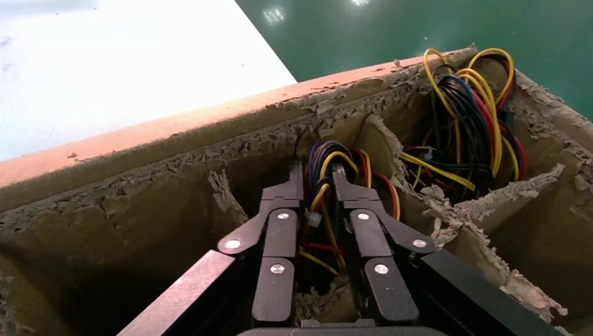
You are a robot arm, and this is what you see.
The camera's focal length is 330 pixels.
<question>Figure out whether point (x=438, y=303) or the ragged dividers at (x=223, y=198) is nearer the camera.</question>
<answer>point (x=438, y=303)</answer>
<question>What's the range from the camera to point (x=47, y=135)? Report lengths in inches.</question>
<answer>18 inches</answer>
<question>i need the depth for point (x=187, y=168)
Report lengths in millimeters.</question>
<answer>154 millimeters</answer>
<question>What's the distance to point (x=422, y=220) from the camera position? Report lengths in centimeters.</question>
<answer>17 centimeters</answer>
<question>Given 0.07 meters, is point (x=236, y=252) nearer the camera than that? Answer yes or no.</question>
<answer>no</answer>
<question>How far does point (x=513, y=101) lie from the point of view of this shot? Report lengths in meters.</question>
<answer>0.21 meters</answer>
